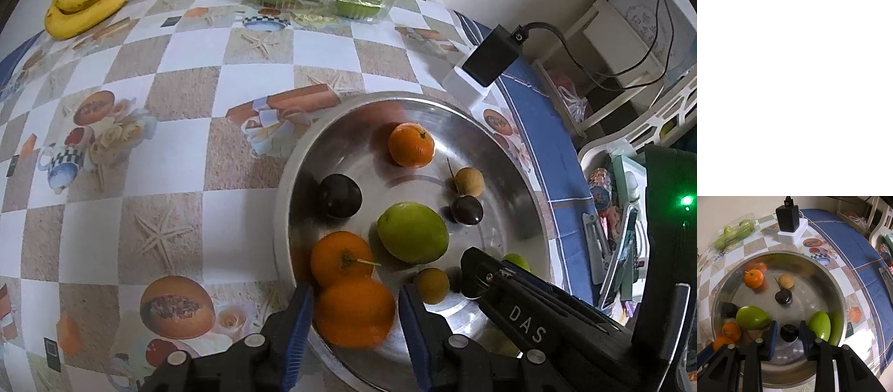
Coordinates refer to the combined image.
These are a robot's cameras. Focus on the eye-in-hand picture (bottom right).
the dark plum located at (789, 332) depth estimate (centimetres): 11.4
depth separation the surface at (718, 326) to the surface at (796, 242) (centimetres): 9.0
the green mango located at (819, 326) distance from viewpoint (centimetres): 11.6
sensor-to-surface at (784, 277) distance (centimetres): 15.4
